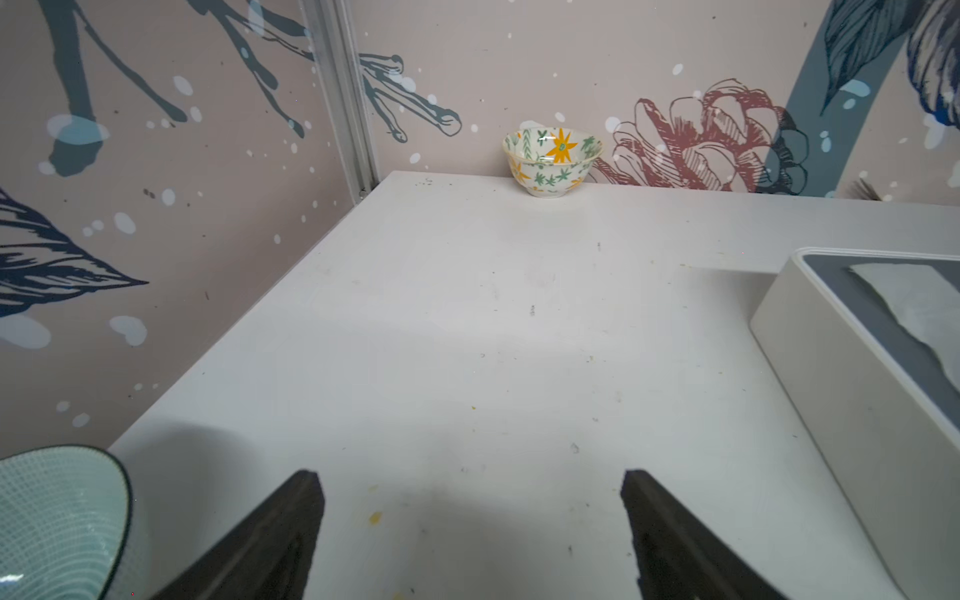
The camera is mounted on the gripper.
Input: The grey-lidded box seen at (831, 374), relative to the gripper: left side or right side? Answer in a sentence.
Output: Measured against the claw, the grey-lidded box seen at (831, 374) lies right.
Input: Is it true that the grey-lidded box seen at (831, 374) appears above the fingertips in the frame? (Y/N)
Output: Y.
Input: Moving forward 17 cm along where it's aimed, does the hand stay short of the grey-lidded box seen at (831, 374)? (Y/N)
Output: N
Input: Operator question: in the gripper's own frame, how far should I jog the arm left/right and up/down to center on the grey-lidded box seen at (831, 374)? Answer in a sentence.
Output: The in-plane displacement from the gripper axis to the grey-lidded box seen at (831, 374) amounts to 19.3 cm to the right and 3.1 cm down.
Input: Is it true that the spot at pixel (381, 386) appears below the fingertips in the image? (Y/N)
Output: N.
